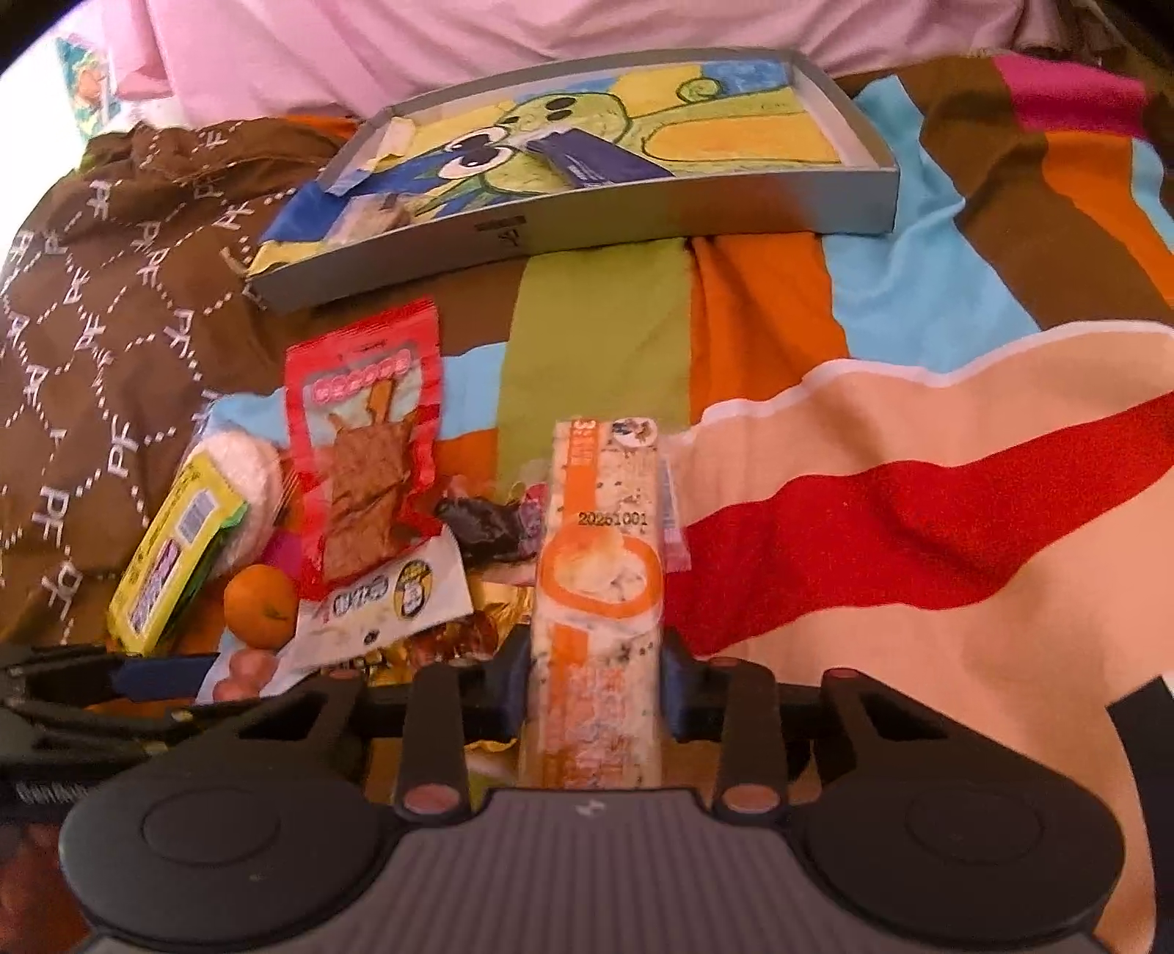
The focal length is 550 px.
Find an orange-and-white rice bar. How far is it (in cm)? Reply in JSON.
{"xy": [598, 587], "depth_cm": 12.8}
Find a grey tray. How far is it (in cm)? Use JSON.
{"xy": [587, 220], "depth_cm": 21.4}
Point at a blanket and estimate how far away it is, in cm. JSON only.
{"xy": [917, 513], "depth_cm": 14.2}
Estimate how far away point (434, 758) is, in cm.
6.5
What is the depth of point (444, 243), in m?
0.227
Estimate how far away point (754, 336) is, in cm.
19.2
